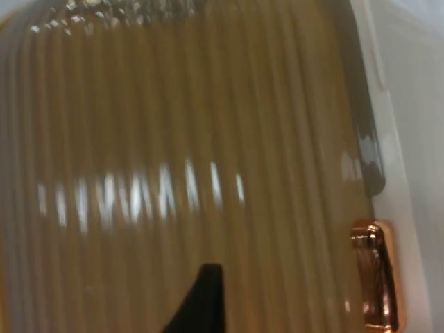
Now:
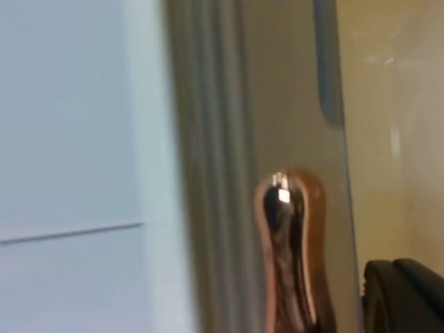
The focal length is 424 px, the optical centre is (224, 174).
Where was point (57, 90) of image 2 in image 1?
out of view
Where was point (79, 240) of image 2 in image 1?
out of view
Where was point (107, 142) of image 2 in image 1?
out of view
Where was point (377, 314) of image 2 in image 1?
on the gripper
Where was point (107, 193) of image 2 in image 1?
out of view
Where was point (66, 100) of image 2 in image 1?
out of view
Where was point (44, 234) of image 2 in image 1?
out of view
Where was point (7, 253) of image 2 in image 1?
out of view
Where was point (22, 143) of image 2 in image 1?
out of view
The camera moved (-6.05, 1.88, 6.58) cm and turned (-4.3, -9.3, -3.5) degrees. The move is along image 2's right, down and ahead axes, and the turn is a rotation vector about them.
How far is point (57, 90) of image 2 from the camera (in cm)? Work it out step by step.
In image 1: out of view, so can't triangulate
Estimated depth ≈ 37.2 cm
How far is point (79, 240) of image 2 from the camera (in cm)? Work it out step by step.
In image 1: out of view, so can't triangulate
Estimated depth ≈ 38.9 cm
